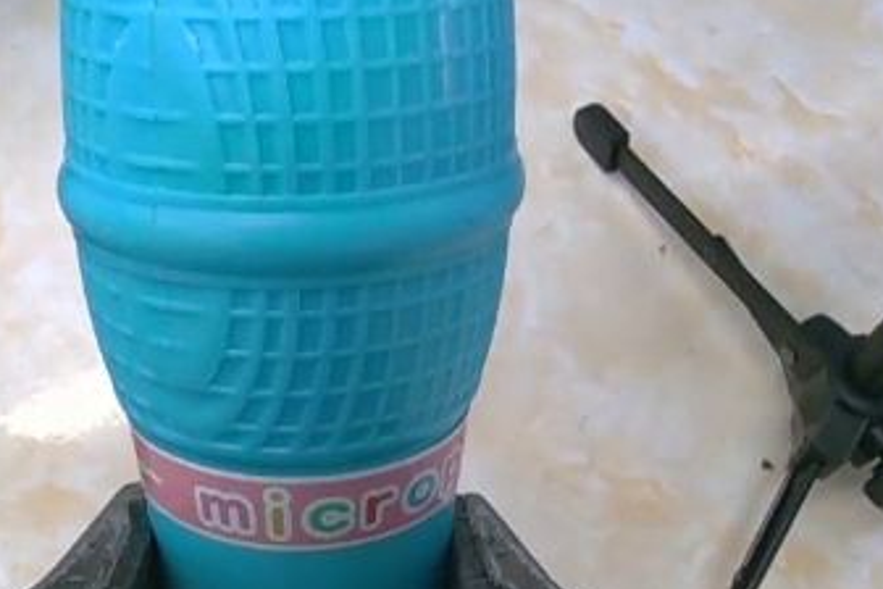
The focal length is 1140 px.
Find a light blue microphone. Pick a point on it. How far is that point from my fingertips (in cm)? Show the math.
Where the fingertips would meet: pixel (317, 517), depth ~ 14.9 cm
Light blue microphone: pixel (293, 248), depth ~ 9.5 cm
Ahead = object depth - fingertip depth = 9.5 - 14.9 = -5.4 cm
Right of the fingertips ~ -0.1 cm
Down from the fingertips ~ -3.0 cm
Total distance = sqrt(ahead**2 + right**2 + down**2) = sqrt((-5.4)**2 + (-0.1)**2 + (-3.0)**2) = 6.2 cm
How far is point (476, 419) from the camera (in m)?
0.337
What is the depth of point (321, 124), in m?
0.092
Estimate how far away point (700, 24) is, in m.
0.397
